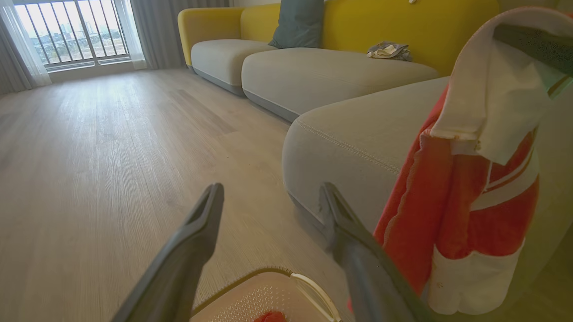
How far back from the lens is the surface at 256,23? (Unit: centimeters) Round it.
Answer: 235 centimeters
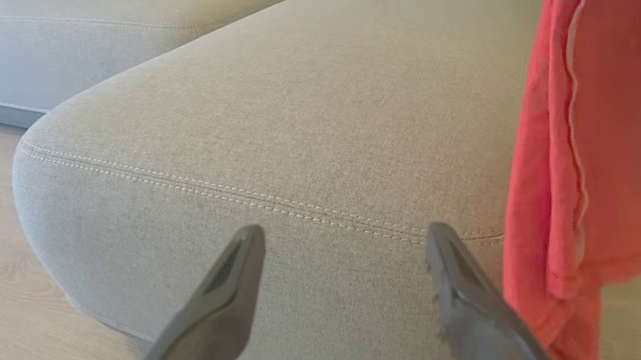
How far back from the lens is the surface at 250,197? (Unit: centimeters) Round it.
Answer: 34 centimeters
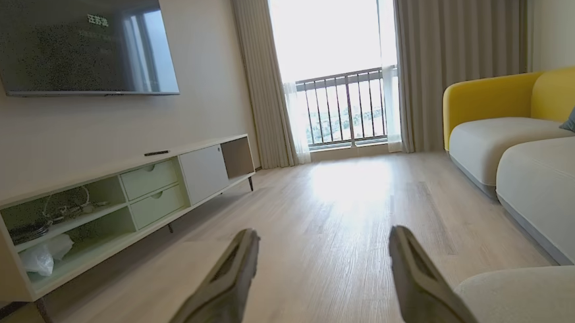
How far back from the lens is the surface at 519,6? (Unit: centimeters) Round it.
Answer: 288 centimeters
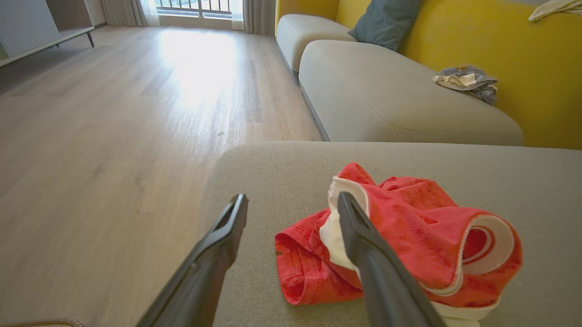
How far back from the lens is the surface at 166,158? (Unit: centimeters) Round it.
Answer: 92 centimeters
